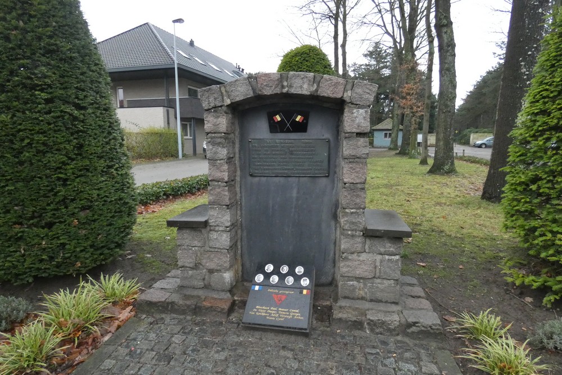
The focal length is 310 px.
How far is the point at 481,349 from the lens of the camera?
2.58m

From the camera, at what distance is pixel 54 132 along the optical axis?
3.34m

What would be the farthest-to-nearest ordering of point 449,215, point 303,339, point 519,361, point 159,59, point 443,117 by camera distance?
point 159,59 > point 443,117 > point 449,215 > point 303,339 > point 519,361

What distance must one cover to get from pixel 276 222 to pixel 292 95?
136 centimetres

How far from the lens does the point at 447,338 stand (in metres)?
2.79

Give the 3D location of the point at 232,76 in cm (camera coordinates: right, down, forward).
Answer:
(-416, -959, 2694)

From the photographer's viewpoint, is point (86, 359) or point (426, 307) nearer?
point (86, 359)

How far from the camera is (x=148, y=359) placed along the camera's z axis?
2.55 meters

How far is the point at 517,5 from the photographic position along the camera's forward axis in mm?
6547

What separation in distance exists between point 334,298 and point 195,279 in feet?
4.88

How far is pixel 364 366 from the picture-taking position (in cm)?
246

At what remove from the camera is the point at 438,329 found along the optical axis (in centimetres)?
278

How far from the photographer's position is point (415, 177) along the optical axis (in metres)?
11.1

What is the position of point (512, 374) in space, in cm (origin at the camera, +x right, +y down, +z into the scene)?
(164, 132, 220)

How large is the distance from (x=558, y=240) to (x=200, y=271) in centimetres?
359

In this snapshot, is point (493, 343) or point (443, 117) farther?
point (443, 117)

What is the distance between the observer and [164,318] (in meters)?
3.12

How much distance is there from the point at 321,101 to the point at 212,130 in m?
1.13

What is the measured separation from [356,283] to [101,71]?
12.9ft

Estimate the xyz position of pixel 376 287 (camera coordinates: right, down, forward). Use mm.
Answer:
(944, 986, 3082)

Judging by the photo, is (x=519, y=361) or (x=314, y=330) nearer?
(x=519, y=361)

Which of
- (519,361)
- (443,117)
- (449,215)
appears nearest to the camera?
(519,361)

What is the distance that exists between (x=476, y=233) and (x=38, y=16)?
22.5 ft
